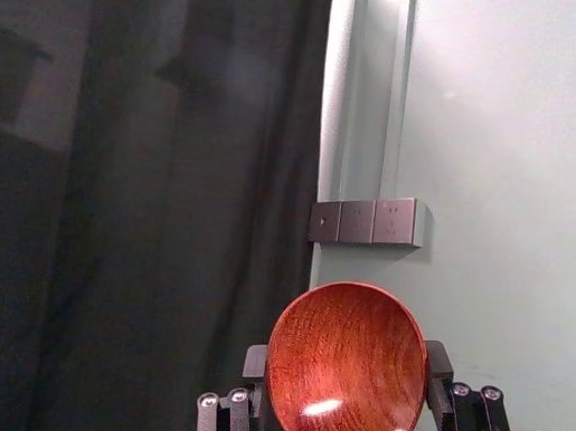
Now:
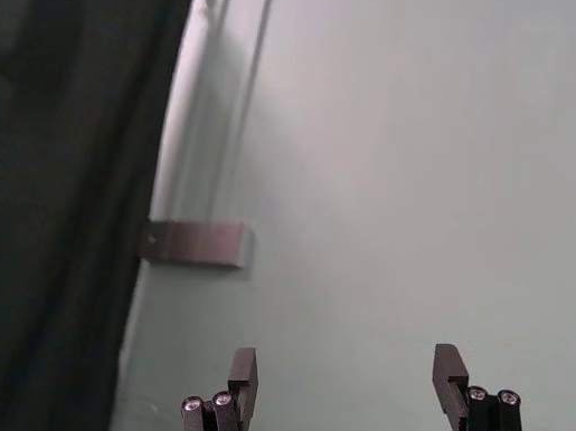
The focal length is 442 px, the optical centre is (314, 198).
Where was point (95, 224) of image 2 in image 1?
[268, 212]
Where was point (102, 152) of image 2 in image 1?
[266, 139]
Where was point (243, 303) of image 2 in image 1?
[425, 286]
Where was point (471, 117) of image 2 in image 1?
out of view
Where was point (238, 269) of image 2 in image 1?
[417, 250]
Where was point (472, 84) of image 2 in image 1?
out of view
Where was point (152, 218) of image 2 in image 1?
[320, 200]
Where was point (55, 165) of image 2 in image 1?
[227, 157]
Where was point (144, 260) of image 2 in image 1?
[317, 244]
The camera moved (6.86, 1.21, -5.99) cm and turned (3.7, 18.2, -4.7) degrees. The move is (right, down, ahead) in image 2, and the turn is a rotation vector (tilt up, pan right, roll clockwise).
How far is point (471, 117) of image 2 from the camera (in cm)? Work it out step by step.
Match in image 1: out of view, so can't triangulate
Depth: about 78.6 cm
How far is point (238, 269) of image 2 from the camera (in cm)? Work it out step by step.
Match in image 1: (417, 250)
Lens distortion: small
With the camera's turn undone = (417, 250) rotated by (-3.7, -18.2, 4.7) degrees = (269, 280)
Parallax in x = 269 - 238 = 31 px
Pixels from centre = 269 - 314 = -45 px
Depth = (focal length * move right - pixels from centre * move ahead) / parallax = (442 * 6.86 - (-45) * (-5.99)) / 31 = (3032.12 - 269.55) / 31 = 2762.57 / 31 = 89.1 cm
